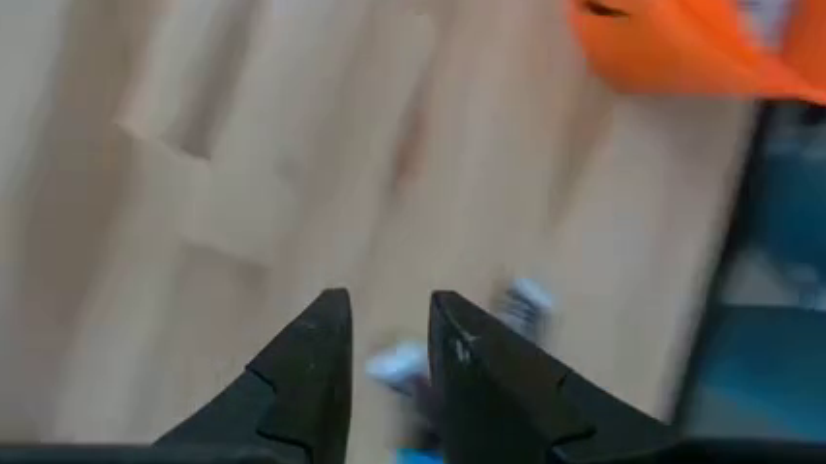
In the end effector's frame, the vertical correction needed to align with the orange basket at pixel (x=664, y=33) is 4 centimetres up.
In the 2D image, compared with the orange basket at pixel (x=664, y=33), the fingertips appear lower.
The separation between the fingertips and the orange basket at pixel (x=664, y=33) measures 25 centimetres.
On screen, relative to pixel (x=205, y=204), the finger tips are lower.
